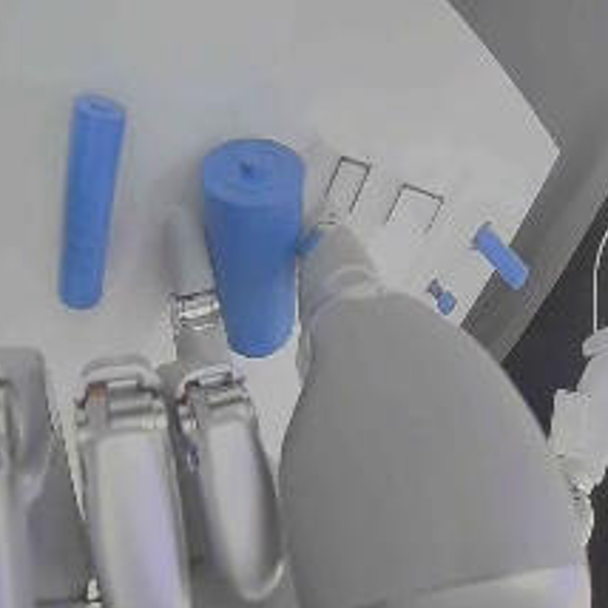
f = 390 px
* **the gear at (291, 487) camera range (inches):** not in the image
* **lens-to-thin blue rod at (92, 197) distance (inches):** 3.6
